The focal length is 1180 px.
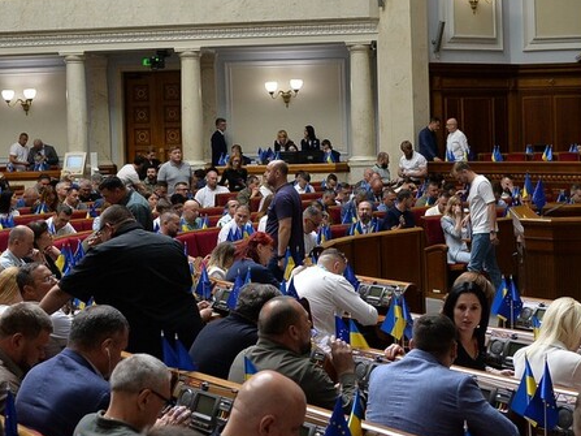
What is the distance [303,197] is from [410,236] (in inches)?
167

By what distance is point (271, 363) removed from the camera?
494cm

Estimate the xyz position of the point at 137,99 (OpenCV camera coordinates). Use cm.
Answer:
(-310, -239, 2393)

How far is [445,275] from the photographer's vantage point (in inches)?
518

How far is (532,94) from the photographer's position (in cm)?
2214

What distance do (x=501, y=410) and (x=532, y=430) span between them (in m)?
0.16

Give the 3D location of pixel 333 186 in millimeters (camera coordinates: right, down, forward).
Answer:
(618, -449, 17021)

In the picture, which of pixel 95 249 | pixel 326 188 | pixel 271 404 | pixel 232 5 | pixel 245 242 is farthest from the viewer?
pixel 232 5

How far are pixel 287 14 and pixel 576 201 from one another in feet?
23.7

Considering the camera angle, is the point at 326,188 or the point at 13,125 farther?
the point at 13,125

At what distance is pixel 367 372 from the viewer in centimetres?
561

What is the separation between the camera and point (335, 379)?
566 centimetres

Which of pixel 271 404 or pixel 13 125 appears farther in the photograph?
pixel 13 125

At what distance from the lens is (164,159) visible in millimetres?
23726

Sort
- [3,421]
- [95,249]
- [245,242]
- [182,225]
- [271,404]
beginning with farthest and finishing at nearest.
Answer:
[182,225]
[245,242]
[95,249]
[3,421]
[271,404]

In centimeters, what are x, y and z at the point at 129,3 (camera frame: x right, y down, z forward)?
(-292, -388, 2145)

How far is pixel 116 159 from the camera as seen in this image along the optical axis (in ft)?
78.1

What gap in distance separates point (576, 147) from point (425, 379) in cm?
1690

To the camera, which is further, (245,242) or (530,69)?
(530,69)

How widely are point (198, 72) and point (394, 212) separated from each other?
9760 millimetres

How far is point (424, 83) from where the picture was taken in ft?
69.2

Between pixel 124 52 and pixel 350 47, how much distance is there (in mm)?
5000

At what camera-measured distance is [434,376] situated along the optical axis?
4.50m
